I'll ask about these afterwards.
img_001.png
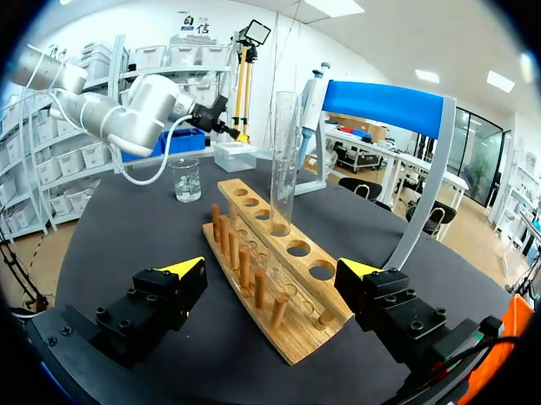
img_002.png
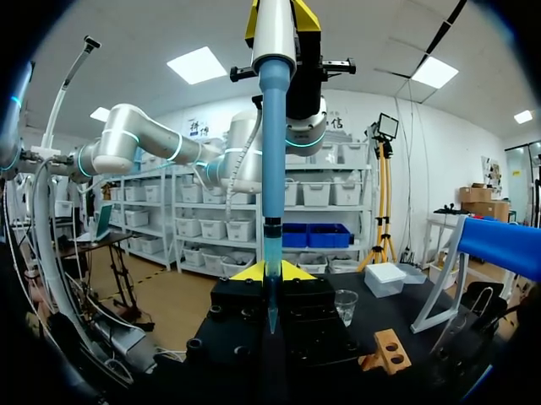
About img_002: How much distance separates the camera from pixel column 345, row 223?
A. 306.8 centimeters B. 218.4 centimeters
B.
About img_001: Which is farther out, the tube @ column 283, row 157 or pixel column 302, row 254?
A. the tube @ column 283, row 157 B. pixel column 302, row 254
B.
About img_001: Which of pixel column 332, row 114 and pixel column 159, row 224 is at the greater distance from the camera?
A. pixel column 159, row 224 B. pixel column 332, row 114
B.
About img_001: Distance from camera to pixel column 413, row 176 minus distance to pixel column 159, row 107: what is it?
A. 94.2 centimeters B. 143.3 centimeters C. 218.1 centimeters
C.
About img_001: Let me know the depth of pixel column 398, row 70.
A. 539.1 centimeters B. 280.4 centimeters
B.
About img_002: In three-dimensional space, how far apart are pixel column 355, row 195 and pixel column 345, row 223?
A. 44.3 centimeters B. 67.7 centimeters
B.
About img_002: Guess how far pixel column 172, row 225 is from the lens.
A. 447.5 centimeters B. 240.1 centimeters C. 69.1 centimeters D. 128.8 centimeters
B.
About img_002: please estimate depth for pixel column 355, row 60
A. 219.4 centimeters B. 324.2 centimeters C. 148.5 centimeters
C.
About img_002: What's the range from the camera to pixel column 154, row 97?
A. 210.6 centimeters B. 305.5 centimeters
A.
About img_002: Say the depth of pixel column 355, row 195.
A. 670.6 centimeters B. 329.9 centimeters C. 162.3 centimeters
C.
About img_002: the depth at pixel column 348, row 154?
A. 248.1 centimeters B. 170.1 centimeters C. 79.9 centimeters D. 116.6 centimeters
B.
